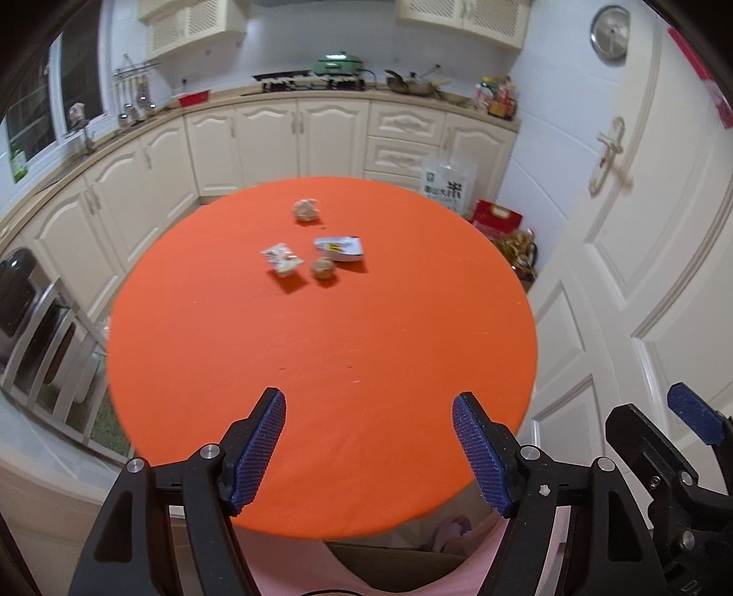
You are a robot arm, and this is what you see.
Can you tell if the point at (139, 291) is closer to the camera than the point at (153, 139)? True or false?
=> true
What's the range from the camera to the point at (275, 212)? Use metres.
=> 0.469
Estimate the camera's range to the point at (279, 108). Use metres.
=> 1.280
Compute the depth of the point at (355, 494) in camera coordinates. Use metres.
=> 0.216
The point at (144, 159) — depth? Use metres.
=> 1.076
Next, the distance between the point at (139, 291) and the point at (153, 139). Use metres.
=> 1.534
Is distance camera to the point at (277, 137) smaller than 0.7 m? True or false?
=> false
